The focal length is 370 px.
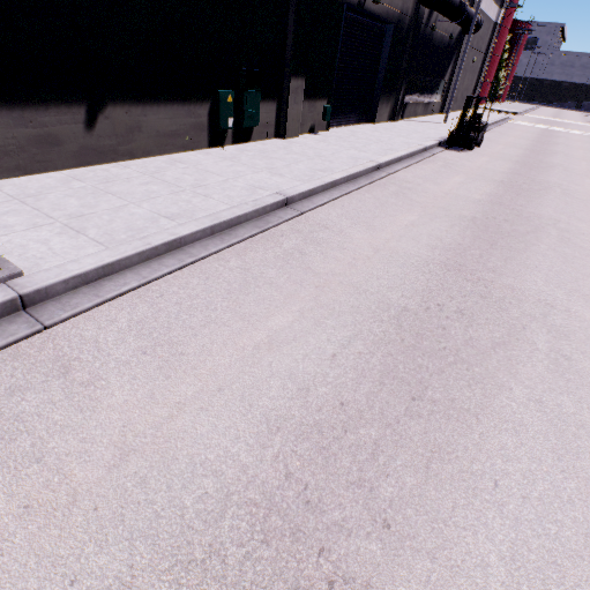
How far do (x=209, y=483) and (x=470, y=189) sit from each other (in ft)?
35.8

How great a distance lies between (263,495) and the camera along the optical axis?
2.76 meters

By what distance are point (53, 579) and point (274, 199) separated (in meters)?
6.34

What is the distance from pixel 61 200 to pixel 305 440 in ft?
19.1

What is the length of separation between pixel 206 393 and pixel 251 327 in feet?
3.51

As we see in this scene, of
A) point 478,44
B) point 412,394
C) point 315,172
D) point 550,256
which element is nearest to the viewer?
point 412,394

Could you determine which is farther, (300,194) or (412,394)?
(300,194)

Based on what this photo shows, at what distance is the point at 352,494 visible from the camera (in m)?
2.84

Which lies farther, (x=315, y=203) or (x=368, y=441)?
(x=315, y=203)

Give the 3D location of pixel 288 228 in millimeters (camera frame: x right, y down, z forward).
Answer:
(-132, -1282, 6948)

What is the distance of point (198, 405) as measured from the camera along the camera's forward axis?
11.0ft

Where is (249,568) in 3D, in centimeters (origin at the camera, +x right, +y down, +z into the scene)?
(-28, 170, 238)

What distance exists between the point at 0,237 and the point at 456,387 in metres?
6.01

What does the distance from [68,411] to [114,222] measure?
344 centimetres

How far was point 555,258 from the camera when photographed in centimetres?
712

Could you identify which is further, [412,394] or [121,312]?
[121,312]

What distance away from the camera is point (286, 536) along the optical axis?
256cm

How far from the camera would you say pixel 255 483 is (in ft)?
9.30

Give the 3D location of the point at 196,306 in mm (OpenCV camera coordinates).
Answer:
(-1213, 132, 4590)

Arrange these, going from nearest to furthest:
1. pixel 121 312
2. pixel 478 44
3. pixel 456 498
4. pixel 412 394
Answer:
pixel 456 498 < pixel 412 394 < pixel 121 312 < pixel 478 44

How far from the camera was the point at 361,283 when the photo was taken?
216 inches

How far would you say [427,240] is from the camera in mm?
7158

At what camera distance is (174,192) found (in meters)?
7.16
